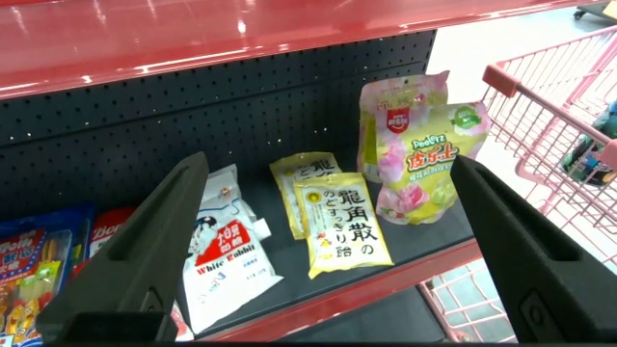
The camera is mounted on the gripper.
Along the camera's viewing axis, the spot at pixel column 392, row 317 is 0.83m out.
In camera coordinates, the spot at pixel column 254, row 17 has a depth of 0.16m.
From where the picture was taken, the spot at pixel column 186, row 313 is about 0.44m away.
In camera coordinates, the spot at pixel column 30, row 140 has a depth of 0.46m.
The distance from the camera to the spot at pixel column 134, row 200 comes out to 0.59m.
